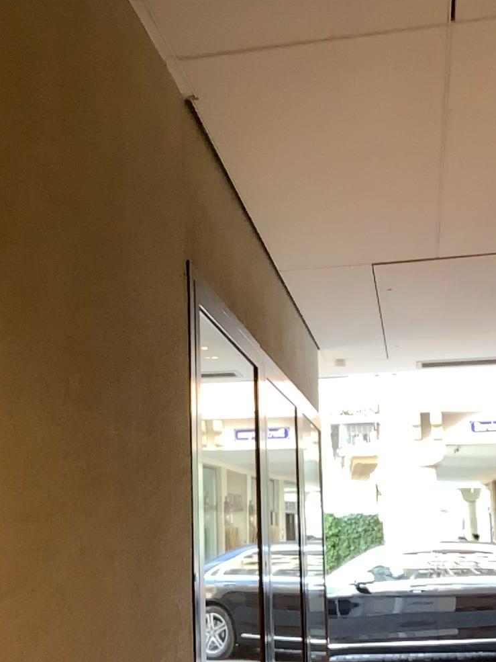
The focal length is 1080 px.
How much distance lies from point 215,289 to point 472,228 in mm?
1248

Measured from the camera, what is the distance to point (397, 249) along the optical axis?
14.5ft

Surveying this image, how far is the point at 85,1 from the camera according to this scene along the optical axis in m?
2.02

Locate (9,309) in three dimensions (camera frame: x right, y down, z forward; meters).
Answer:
(-0.34, -0.03, 1.54)

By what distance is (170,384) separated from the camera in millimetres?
2483

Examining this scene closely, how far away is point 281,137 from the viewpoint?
312 cm

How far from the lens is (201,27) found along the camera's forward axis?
8.01ft

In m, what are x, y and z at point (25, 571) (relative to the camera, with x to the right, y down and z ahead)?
(-0.32, 0.35, 1.53)

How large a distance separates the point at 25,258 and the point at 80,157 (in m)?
0.37

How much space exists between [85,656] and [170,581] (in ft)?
2.02

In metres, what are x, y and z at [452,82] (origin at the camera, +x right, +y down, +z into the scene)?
(0.50, -0.61, 2.78)

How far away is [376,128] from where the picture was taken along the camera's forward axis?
10.0 feet

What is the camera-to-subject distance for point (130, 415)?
7.10 ft

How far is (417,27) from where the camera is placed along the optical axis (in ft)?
8.14

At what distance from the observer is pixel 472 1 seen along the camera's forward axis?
2.39m
